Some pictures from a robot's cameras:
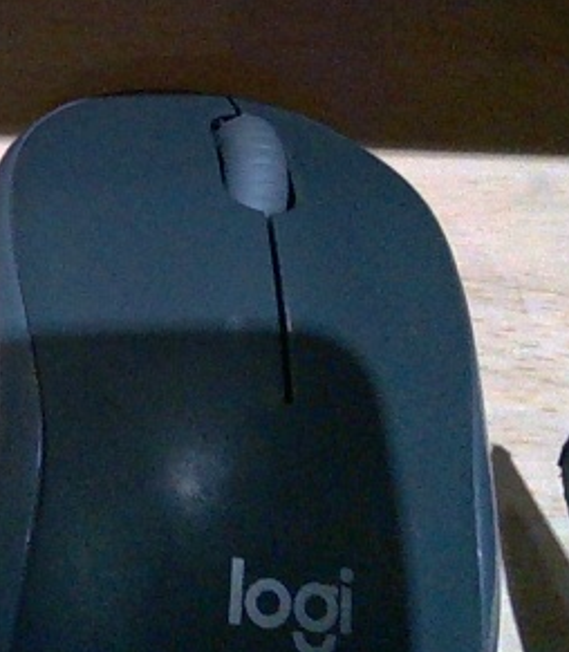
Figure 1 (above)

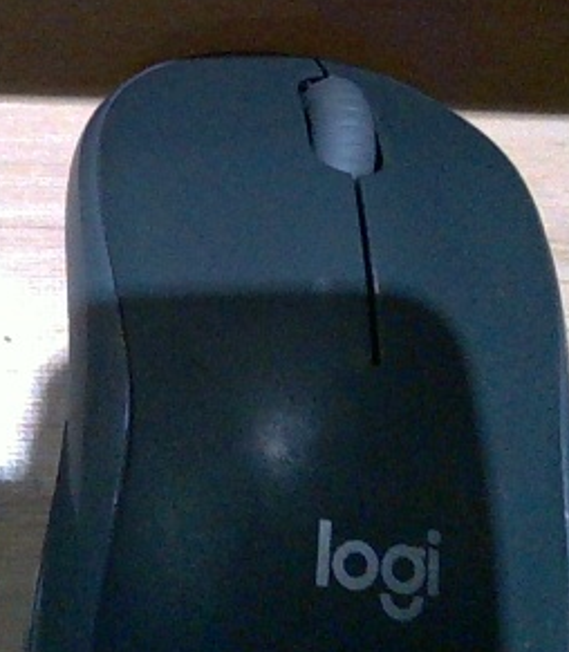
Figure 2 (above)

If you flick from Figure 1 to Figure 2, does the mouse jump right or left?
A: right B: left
A: right
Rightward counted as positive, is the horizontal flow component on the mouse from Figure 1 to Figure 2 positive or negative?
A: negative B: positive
B: positive
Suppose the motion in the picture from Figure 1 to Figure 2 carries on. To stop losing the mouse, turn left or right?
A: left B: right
B: right
